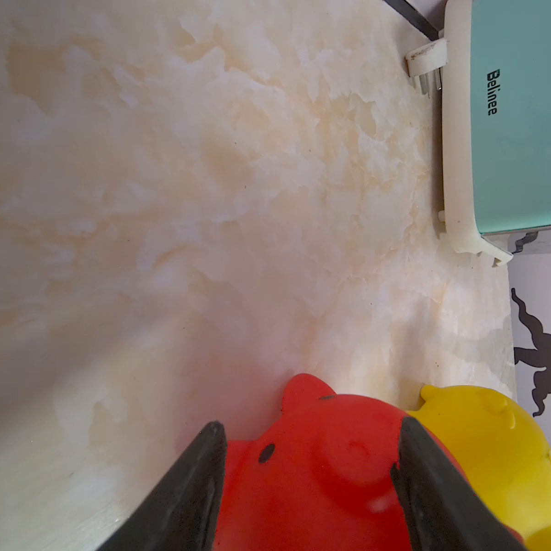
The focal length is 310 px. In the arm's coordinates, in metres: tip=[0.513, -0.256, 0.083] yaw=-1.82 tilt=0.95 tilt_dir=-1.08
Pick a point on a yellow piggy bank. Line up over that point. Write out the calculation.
Yellow piggy bank: pixel (498, 444)
Spot straight below the gripper: (206, 394)
Error right in the image ≈ 0.187 m
Error up in the image ≈ -0.056 m
Image right, in the arm's axes = (cos(yaw), sin(yaw)) = (cos(-1.82), sin(-1.82)) = (-0.247, -0.969)
Image up, in the arm's axes = (-sin(yaw), cos(yaw)) = (0.969, -0.247)
Move = error right · image right + error up · image up = 0.187 · (-0.247, -0.969) + (-0.056) · (0.969, -0.247) = (-0.100, -0.167) m
Goal = tip + move = (0.513, -0.256) + (-0.100, -0.167) = (0.413, -0.423) m
Distance to move = √((-0.100)² + (-0.167)²) = 0.195 m
Already lined up (within 0.02 m)? 0.195 ≥ 0.02, so no
